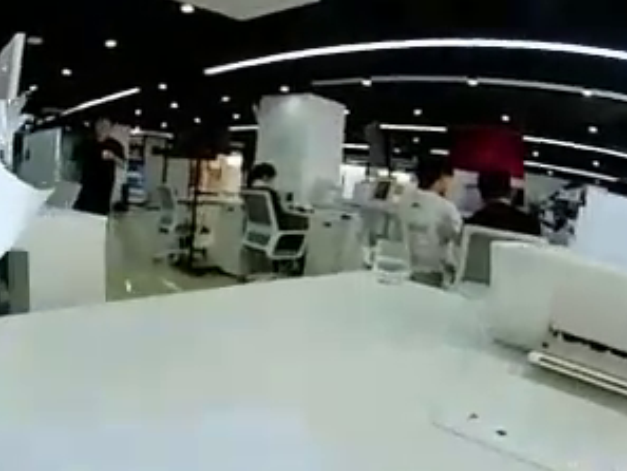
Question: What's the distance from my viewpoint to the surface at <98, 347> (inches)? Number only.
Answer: 15.8

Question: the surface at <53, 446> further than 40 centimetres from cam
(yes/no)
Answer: No

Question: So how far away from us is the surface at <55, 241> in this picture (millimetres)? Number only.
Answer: 1684

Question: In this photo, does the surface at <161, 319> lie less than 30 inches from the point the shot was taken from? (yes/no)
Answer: Yes

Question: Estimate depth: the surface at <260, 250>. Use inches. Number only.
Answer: 144.6

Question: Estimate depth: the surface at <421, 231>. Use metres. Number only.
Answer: 2.516

